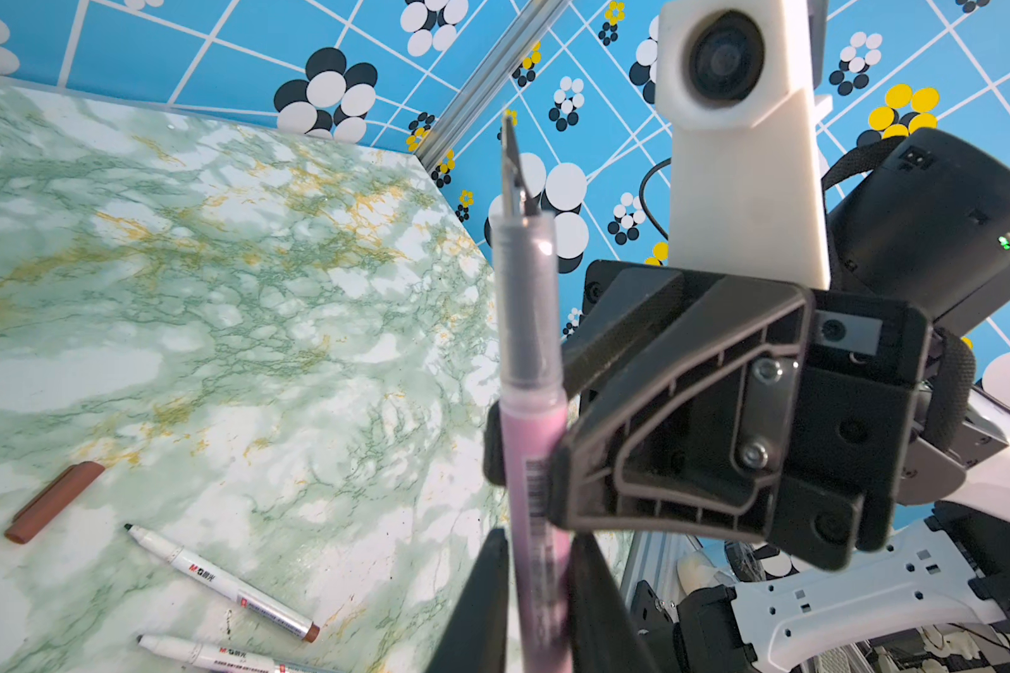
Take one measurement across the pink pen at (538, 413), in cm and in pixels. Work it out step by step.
Actual span ≈ 1.1 cm
Edge pixels: (500, 415), (567, 413)
Span in the image = √((567 - 500)² + (415 - 413)²) = 67 px
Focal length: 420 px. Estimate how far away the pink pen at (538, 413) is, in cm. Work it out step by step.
Depth = focal length × actual span / span in the image = 420 × 1.1 / 67 = 6.9 cm
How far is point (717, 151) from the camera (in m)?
0.12
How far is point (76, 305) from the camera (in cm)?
29.0
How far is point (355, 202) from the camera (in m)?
0.58
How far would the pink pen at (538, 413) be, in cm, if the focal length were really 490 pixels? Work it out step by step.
Depth = focal length × actual span / span in the image = 490 × 1.1 / 67 = 8.0 cm
